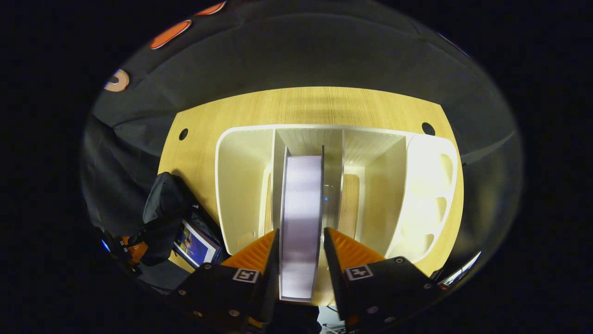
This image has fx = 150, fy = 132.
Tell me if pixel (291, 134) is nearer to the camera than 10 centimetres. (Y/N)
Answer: N
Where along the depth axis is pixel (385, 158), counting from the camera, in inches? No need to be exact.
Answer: 8 inches
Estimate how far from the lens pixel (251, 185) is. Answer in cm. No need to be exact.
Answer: 30 centimetres
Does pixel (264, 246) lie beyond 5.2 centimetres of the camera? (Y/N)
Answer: Y
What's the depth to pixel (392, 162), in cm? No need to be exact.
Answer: 19 centimetres
